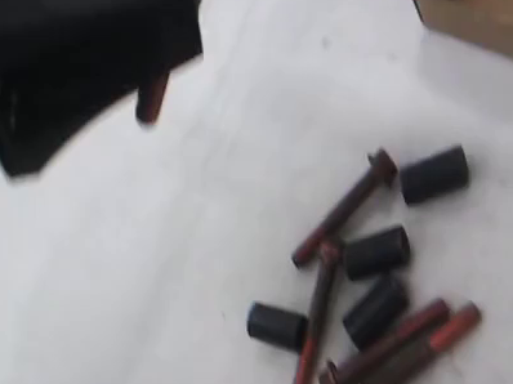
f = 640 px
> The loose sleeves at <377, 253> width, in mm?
Somewhere near 20 millimeters.
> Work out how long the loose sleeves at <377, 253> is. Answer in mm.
Best guess, 36 millimeters.
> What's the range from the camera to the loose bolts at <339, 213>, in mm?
Roughly 342 millimeters from the viewpoint.
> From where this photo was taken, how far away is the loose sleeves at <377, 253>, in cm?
32.1 centimeters.
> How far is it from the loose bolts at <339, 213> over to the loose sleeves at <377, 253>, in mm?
Roughly 34 millimeters.
